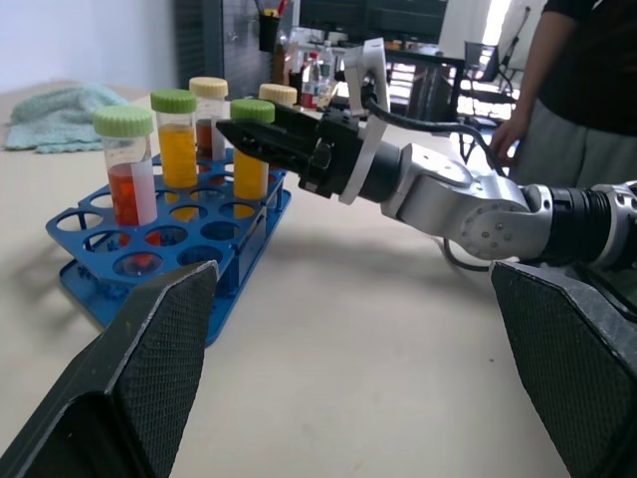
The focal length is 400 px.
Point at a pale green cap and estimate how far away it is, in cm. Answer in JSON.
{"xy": [246, 109], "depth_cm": 28.8}
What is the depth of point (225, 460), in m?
0.180
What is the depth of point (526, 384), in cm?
8.5
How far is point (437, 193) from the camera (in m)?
0.294
